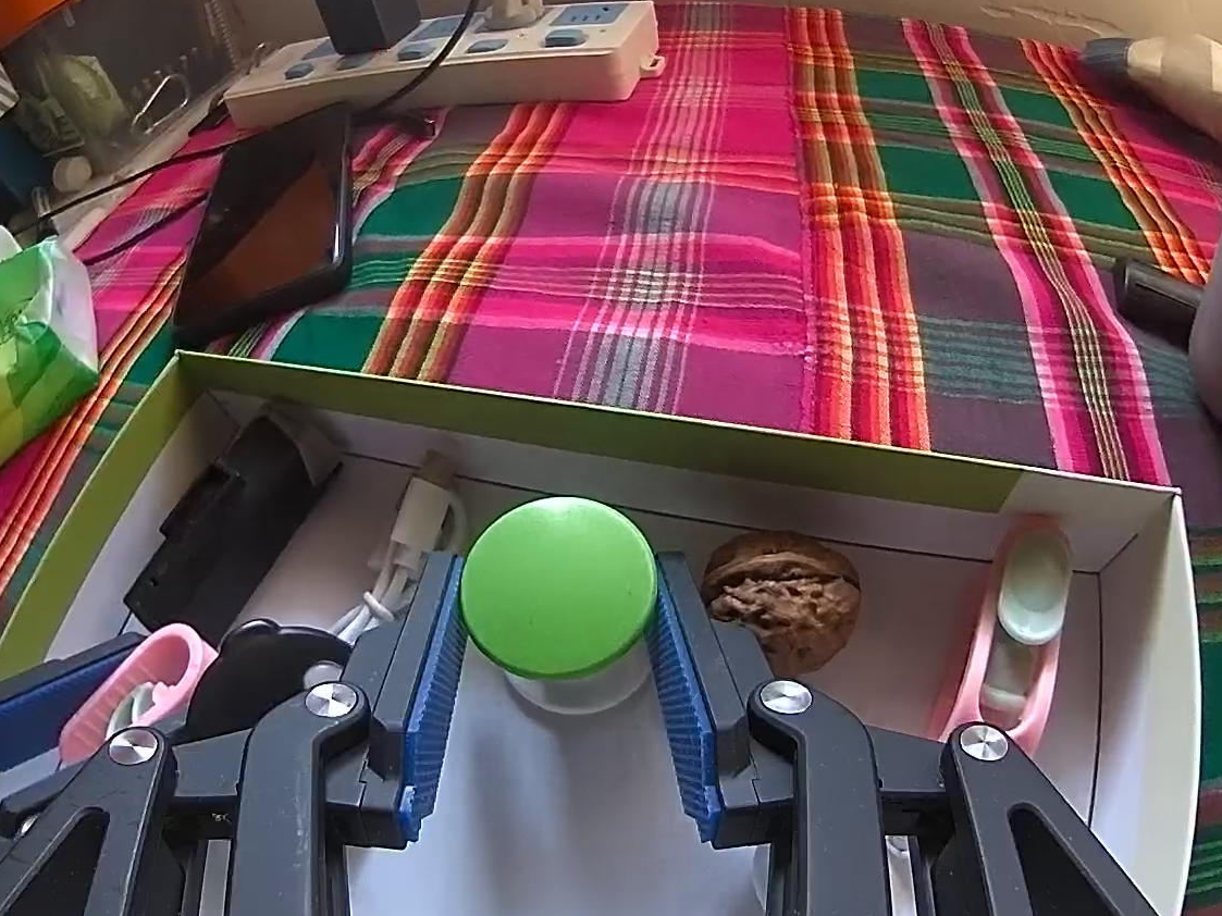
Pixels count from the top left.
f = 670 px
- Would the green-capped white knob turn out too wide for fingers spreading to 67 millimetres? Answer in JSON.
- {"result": false}
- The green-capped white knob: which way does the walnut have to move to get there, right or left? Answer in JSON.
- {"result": "left"}
